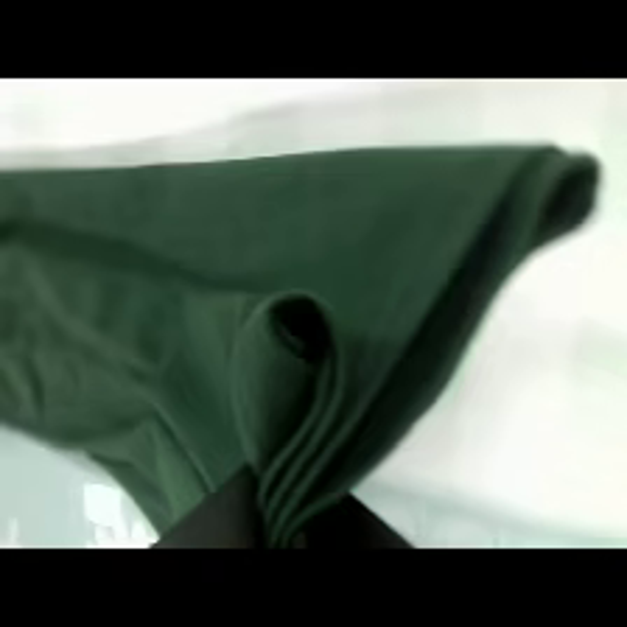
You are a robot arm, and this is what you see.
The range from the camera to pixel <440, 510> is 11.4 in.
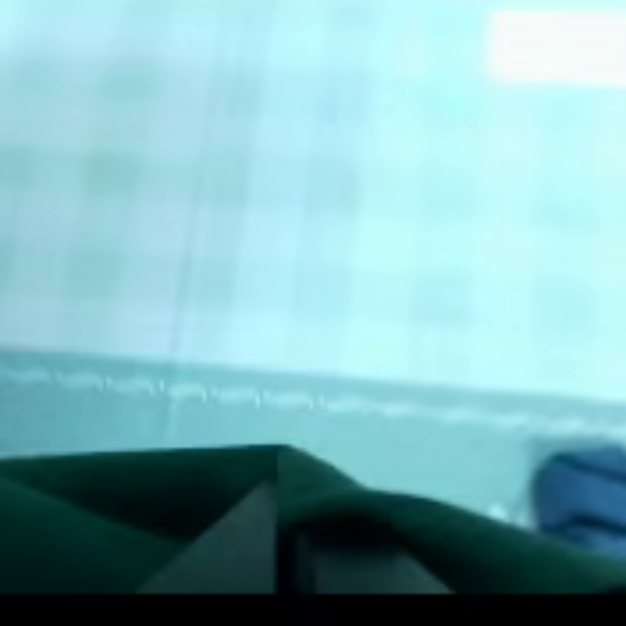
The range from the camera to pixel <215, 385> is 21.2 in.
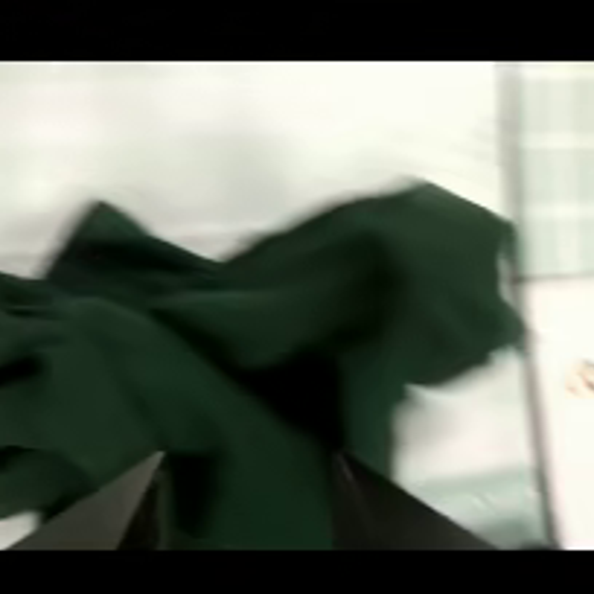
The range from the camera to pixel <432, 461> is 16.7 in.
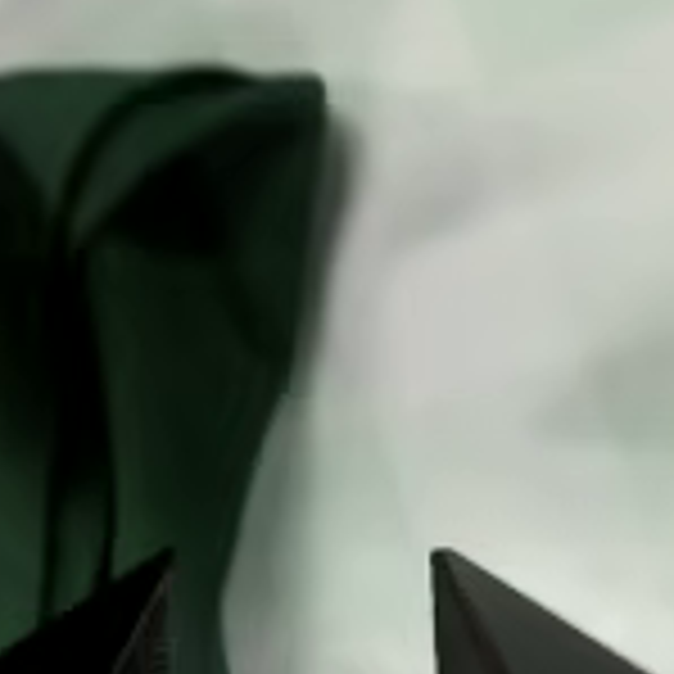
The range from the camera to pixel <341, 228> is 7.3 in.
